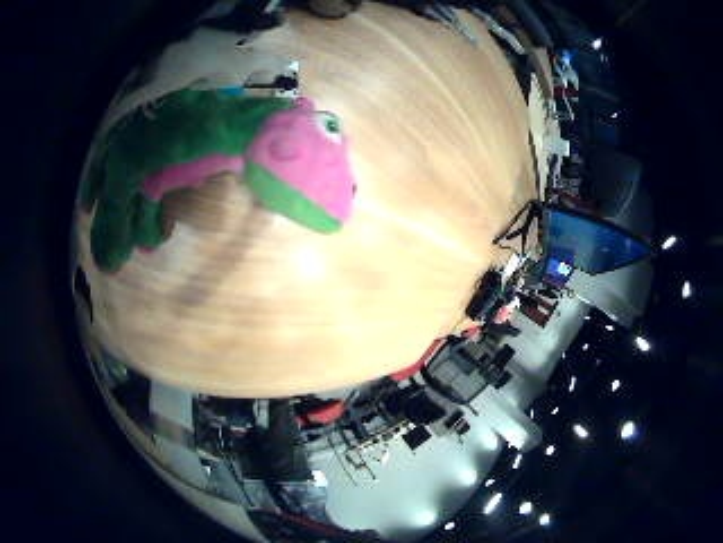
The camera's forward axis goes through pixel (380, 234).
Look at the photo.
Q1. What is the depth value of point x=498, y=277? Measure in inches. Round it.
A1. approx. 20 inches

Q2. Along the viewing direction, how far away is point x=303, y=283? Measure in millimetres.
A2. approx. 153 millimetres

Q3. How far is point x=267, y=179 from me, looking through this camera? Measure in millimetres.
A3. approx. 64 millimetres

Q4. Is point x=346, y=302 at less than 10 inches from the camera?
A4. yes

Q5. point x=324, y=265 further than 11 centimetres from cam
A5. yes

